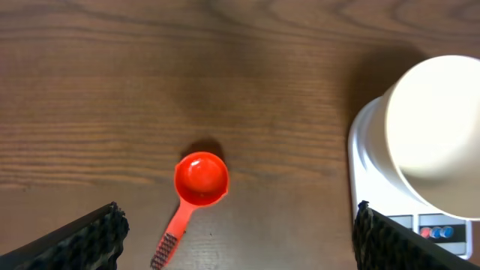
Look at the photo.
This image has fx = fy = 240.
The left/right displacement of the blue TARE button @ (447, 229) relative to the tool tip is 267 millimeters right.
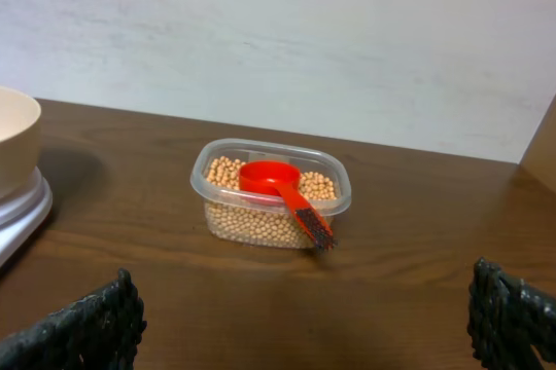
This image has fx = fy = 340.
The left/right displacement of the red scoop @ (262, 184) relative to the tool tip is 34 millimeters left.
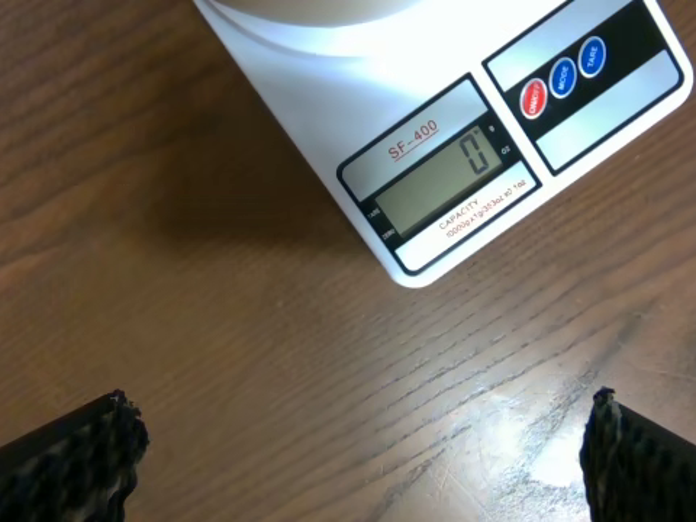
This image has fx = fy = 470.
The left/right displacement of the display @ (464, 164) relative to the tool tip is 41 millimeters right.
